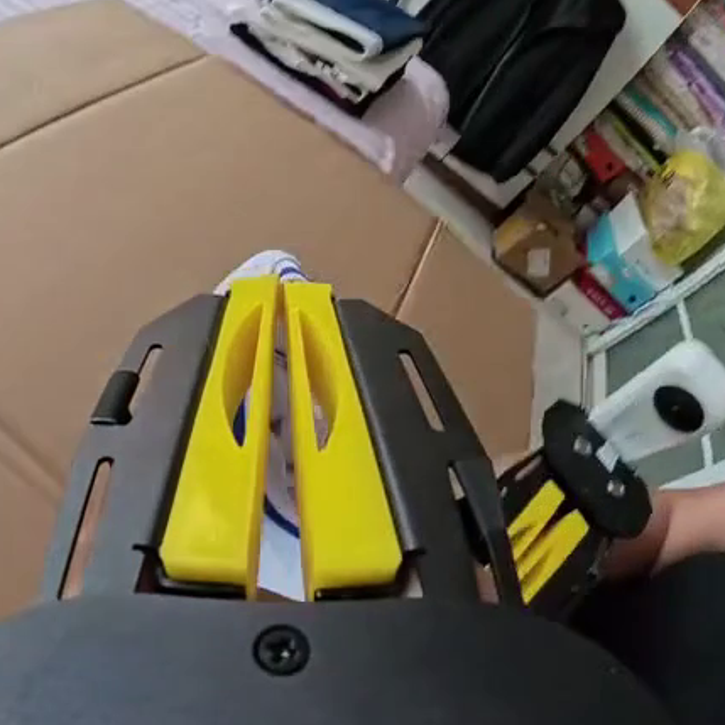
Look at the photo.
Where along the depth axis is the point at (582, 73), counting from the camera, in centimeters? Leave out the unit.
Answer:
136.0
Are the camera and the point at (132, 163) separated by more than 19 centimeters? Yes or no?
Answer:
yes
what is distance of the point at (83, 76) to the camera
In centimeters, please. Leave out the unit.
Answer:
45.0
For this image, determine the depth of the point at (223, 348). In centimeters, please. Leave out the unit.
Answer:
9.6
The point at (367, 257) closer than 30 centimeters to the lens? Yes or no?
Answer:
no
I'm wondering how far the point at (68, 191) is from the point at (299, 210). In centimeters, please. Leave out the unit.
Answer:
26.0
